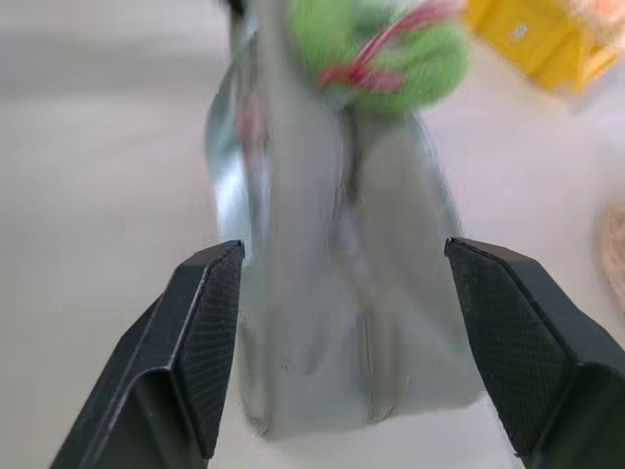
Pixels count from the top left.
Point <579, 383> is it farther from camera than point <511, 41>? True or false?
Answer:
false
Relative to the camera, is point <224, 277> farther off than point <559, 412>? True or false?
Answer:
true
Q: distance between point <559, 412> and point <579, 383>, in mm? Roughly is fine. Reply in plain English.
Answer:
The vector from point <559, 412> to point <579, 383> has a length of 7 mm.
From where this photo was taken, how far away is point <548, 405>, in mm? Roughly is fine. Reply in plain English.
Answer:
Looking through the camera, point <548, 405> is about 62 mm away.
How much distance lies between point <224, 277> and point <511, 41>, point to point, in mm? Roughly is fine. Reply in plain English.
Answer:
The distance separating point <224, 277> and point <511, 41> is roughly 496 mm.
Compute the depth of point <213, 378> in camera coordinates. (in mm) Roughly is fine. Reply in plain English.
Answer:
Point <213, 378> appears at a camera distance of 72 mm.
